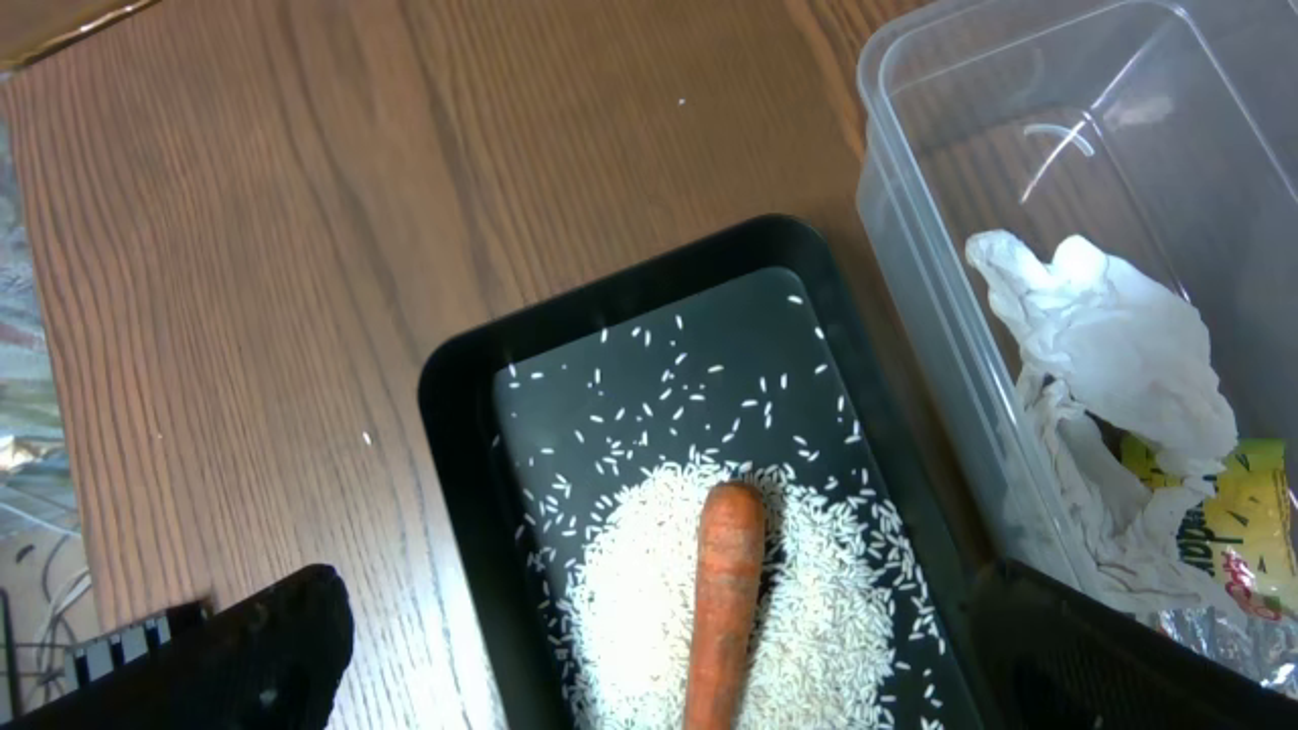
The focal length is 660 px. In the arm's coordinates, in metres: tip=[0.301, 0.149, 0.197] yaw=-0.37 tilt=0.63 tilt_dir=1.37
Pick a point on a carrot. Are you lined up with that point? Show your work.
Carrot: pixel (733, 530)
Where the gripper would land if lowered vertically: (704, 520)
Error right in the image ≈ 0.011 m
Error up in the image ≈ -0.004 m
Image right, in the arm's axes = (cos(yaw), sin(yaw)) = (cos(-0.37), sin(-0.37)) = (0.932, -0.362)
Image up, in the arm's axes = (-sin(yaw), cos(yaw)) = (0.362, 0.932)
Move = error right × image right + error up × image up = 0.011 × (0.932, -0.362) + (-0.004) × (0.362, 0.932) = (0.009, -0.008) m
Goal = tip + move = (0.301, 0.149) + (0.009, -0.008) = (0.310, 0.141) m
Distance to move = √(0.009² + (-0.008)²) = 0.012 m
Lined up (within 0.02 m)? 0.012 < 0.02, so yes
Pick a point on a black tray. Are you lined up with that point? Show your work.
Black tray: pixel (493, 422)
Where the gripper would land if lowered vertically: (704, 520)
Error right in the image ≈ -0.102 m
Error up in the image ≈ 0.043 m
Image right, in the arm's axes = (cos(yaw), sin(yaw)) = (cos(-0.37), sin(-0.37)) = (0.932, -0.362)
Image up, in the arm's axes = (-sin(yaw), cos(yaw)) = (0.362, 0.932)
Move = error right × image right + error up × image up = -0.102 × (0.932, -0.362) + 0.043 × (0.362, 0.932) = (-0.079, 0.077) m
Goal = tip + move = (0.301, 0.149) + (-0.079, 0.077) = (0.222, 0.226) m
Distance to move = √((-0.079)² + 0.077²) = 0.110 m
Lined up (within 0.02 m)? 0.110 ≥ 0.02, so no
